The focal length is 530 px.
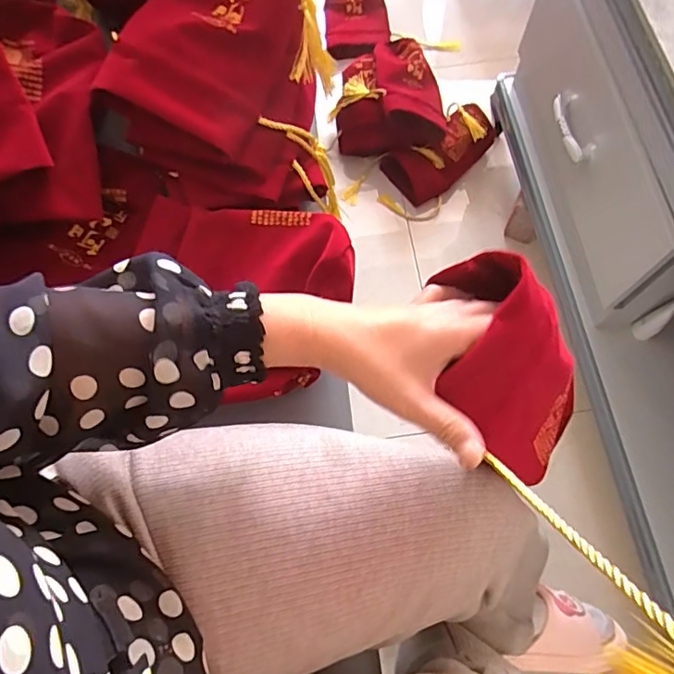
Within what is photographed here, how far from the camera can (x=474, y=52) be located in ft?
3.731

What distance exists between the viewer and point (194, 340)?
0.300m

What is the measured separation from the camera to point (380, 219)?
1.011 m

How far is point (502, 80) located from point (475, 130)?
85mm

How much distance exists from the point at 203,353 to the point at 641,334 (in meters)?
0.641

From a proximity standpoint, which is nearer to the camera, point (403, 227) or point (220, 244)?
point (220, 244)

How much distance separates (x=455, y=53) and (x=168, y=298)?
3.445ft

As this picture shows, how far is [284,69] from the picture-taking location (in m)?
0.497

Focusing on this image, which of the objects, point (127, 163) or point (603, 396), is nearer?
point (127, 163)

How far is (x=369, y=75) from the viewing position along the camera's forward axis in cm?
94.1

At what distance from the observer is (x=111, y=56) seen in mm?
451

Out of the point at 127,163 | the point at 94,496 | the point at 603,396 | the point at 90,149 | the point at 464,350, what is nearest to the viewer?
the point at 464,350

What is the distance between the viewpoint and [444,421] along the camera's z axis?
0.298 m

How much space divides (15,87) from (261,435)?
0.353 m

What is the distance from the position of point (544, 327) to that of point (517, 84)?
2.206ft

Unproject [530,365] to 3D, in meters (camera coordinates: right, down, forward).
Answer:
(0.122, 0.018, 0.330)

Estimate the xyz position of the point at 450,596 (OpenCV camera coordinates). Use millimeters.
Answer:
(83, 190, 385)

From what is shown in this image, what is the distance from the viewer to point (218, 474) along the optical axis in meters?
0.392

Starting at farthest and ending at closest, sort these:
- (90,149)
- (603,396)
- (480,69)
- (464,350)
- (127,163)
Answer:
(480,69), (603,396), (127,163), (90,149), (464,350)

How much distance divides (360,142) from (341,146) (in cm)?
4.2

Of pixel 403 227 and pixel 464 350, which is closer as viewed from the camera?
pixel 464 350

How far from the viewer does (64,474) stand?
0.393 meters

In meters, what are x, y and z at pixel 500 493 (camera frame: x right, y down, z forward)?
(0.123, 0.118, 0.396)
